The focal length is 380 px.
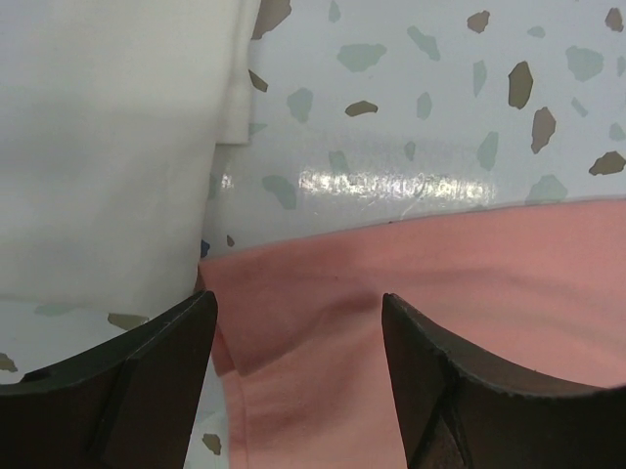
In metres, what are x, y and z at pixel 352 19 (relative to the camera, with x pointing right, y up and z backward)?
(0.014, 0.092, -0.159)

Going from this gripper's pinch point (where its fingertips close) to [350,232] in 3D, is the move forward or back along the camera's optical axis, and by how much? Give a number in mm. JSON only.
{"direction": "forward", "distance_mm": 23}

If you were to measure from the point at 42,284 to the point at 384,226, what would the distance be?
13.3 centimetres

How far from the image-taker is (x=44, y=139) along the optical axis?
123 mm

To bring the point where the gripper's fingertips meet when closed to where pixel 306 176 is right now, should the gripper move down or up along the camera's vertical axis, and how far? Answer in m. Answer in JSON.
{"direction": "up", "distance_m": 0.051}

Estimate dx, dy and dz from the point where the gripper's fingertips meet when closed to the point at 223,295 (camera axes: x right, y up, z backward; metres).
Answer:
(-0.034, -0.001, -0.019)

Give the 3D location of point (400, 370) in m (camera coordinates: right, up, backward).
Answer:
(0.025, -0.041, -0.118)

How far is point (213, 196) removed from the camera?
0.531 feet

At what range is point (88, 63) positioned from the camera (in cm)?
12.4

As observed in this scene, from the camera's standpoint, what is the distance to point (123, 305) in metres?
0.139

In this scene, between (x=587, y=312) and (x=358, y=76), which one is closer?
(x=358, y=76)

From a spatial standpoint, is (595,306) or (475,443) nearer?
(475,443)

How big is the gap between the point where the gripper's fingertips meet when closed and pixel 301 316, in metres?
0.028

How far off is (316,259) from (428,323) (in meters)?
0.072

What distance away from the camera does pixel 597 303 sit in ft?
0.633

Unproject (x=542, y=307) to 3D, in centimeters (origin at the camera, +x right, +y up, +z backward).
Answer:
(11.2, -3.5, -18.9)

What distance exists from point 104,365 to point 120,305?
68mm

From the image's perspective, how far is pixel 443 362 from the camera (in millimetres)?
81

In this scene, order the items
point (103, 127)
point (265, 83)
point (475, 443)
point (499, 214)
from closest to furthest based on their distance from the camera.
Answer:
point (475, 443) → point (103, 127) → point (265, 83) → point (499, 214)

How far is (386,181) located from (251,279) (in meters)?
0.074

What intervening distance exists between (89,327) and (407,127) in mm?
163

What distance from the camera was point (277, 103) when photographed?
160 mm

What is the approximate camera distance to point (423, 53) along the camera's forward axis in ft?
0.541

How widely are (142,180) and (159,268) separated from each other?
1.26 inches

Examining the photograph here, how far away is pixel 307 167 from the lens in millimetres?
165

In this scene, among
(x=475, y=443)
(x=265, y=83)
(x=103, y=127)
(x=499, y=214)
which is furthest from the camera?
(x=499, y=214)
